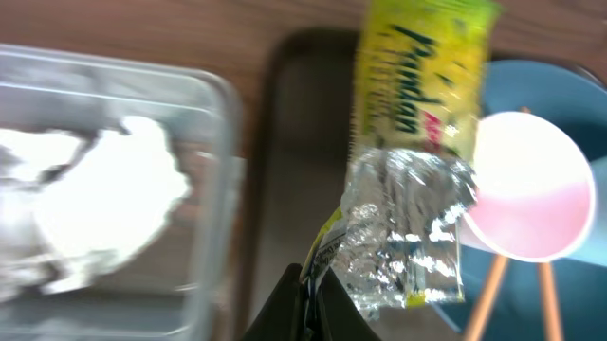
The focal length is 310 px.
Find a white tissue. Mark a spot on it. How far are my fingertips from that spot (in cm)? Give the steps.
Where the fingertips would meet: pixel (302, 280), depth ≈ 9.5 cm
White tissue: pixel (101, 208), depth ≈ 19.3 cm
Forward = object depth - fingertip depth = 19.3 - 9.5 = 9.8 cm
Right of the fingertips ≈ -12.8 cm
Down from the fingertips ≈ -1.0 cm
Straight-line distance = √(forward² + right² + down²) = √(9.8² + (-12.8)² + (-1.0)²) = 16.2 cm
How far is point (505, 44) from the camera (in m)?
0.279
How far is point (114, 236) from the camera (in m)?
0.192
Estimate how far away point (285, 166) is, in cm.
23.4
